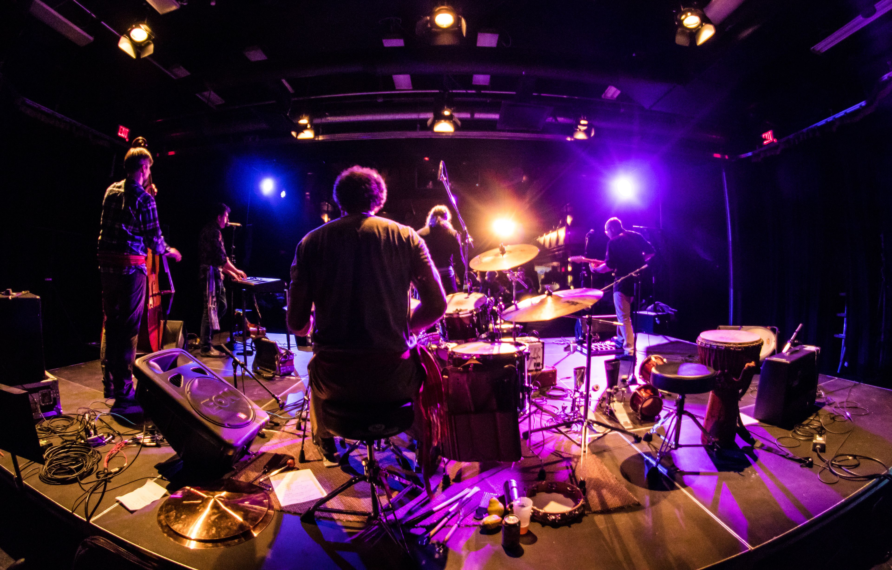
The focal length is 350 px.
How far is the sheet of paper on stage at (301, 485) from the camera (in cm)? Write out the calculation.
Edges: (275, 492), (318, 481)
Real size ≈ 29.7 cm
Size in the image = √((318 - 275)² + (492 - 481)²) = 44 px
Distance from the camera = focal length × real size / size in the image = 350 × 29.7 / 44 = 236.2 cm
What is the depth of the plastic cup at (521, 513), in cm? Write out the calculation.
Edges: (521, 497), (524, 533)
Real size ≈ 20.1 cm
Size in the image = √((524 - 521)² + (533 - 497)²) = 36 px
Distance from the camera = focal length × real size / size in the image = 350 × 20.1 / 36 = 195.4 cm
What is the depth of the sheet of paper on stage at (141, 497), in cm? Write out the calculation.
Edges: (124, 505), (160, 486)
Real size ≈ 25.4 cm
Size in the image = √((160 - 124)² + (505 - 486)²) = 41 px
Distance from the camera = focal length × real size / size in the image = 350 × 25.4 / 41 = 216.8 cm
